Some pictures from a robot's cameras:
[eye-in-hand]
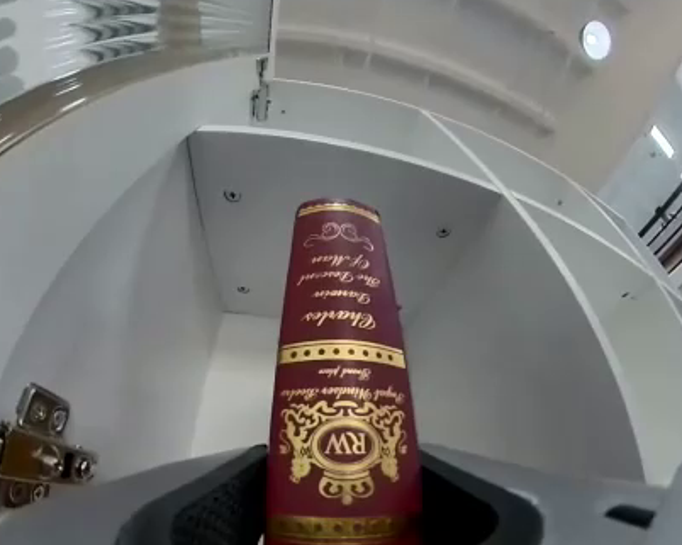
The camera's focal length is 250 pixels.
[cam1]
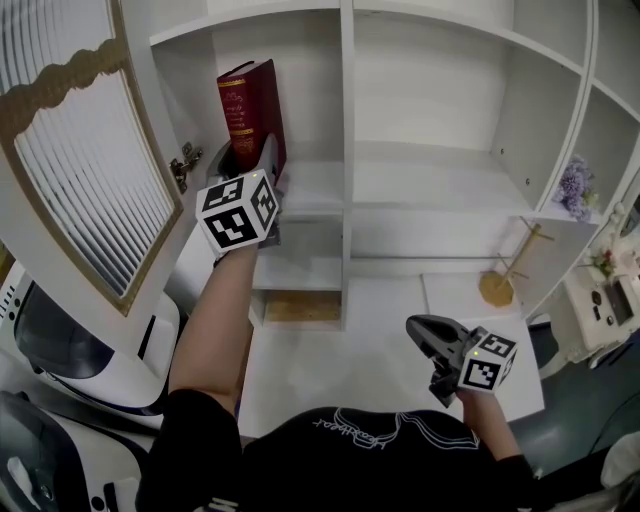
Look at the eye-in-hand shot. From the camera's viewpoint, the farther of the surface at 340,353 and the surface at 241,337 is the surface at 241,337.
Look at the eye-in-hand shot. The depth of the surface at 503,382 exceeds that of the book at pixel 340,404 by 9 centimetres.
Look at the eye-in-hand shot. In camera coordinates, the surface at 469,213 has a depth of 23 centimetres.
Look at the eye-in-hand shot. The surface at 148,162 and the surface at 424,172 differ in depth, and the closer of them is the surface at 148,162.
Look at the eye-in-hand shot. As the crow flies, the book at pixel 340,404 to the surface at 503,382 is 16 centimetres.
